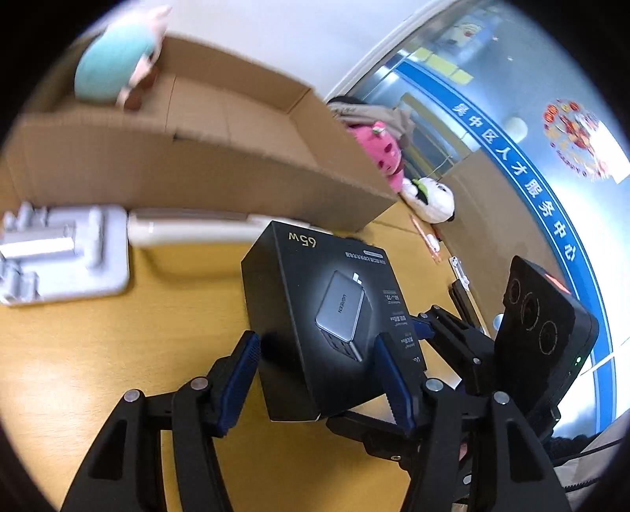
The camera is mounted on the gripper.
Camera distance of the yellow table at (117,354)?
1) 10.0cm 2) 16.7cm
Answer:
1
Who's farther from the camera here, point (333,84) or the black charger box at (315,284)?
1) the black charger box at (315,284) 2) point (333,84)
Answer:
2
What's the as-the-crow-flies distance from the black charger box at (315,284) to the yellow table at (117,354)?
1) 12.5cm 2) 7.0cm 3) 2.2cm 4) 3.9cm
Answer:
1
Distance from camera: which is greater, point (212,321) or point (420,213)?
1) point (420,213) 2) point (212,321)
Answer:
1
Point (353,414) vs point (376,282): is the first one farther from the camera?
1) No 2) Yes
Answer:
1
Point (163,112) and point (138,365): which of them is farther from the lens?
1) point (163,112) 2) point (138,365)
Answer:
1
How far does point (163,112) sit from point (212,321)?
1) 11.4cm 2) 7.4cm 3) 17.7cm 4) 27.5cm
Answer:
4
